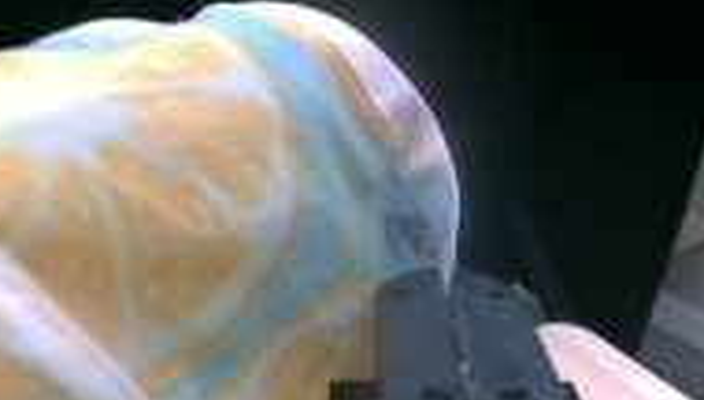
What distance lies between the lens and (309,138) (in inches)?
5.40

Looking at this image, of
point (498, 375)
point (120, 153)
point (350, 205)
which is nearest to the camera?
point (498, 375)

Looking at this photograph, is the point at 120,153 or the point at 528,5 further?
the point at 528,5

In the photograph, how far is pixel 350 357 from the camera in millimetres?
123

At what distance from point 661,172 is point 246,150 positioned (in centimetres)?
115.3

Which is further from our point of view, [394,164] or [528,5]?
[528,5]

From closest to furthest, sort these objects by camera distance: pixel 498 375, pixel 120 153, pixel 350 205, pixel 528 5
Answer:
pixel 498 375
pixel 120 153
pixel 350 205
pixel 528 5

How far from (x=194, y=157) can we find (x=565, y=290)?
1339 millimetres

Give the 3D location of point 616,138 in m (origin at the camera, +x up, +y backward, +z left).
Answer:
(0.091, -1.224, -0.401)

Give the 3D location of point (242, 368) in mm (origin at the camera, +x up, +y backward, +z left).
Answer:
(-24, -114, 16)

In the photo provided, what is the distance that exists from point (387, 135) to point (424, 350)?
0.06 meters

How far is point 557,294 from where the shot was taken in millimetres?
1363

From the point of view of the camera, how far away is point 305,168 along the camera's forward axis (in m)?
0.13

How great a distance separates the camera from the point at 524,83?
1.34 meters

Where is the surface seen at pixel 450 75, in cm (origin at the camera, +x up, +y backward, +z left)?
(21.9, -147.0, -17.7)

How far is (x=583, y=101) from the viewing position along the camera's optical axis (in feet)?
4.13

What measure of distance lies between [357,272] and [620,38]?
114.0 cm

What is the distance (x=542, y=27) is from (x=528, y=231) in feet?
1.12

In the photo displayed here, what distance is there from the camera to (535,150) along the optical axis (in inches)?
54.13

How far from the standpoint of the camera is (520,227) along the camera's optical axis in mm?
1409

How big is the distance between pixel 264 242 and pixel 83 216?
1.12 inches

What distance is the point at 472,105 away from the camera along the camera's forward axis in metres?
1.42

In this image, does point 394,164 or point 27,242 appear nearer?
point 27,242
